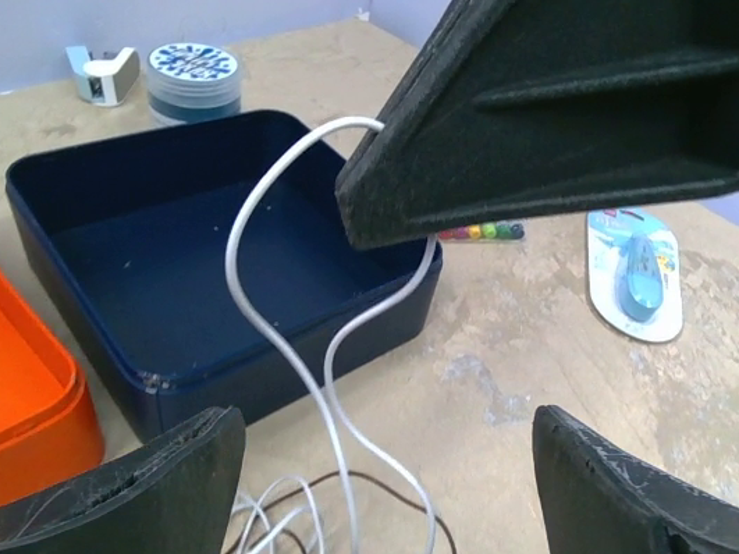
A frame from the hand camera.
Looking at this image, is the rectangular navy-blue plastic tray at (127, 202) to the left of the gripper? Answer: yes
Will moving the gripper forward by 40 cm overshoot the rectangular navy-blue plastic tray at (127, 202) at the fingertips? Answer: yes
